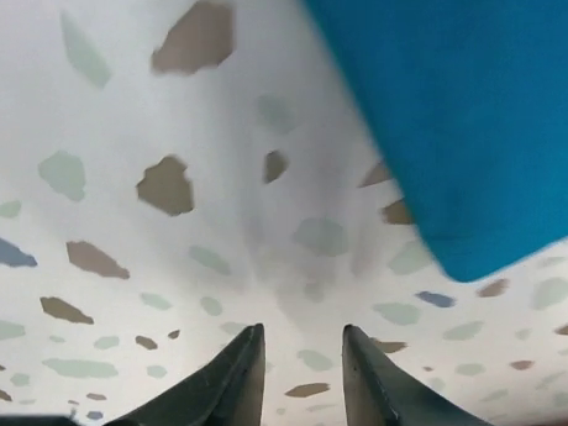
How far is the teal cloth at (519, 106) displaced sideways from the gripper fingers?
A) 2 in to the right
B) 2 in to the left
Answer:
A
